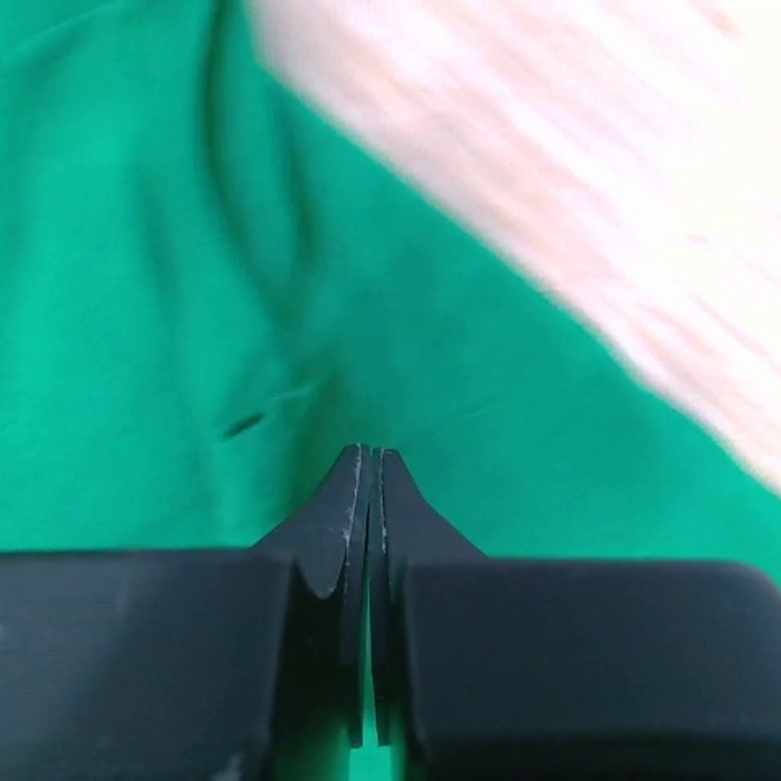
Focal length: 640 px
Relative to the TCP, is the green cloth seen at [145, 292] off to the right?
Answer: No.
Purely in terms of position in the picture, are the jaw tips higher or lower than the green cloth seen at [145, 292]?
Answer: Lower.
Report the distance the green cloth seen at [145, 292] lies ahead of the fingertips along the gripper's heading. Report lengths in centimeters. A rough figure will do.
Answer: 5
